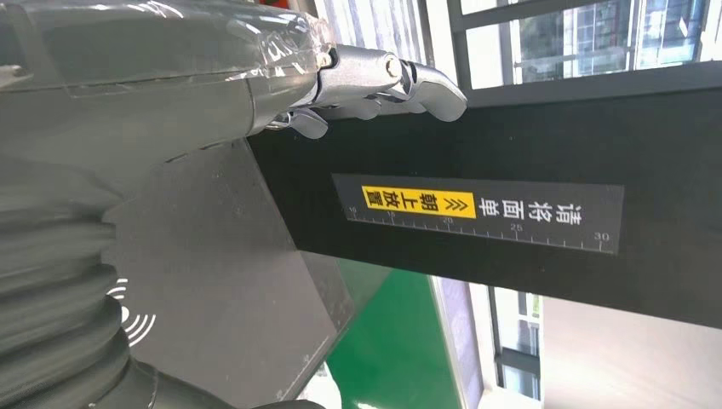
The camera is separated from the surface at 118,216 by 26cm.
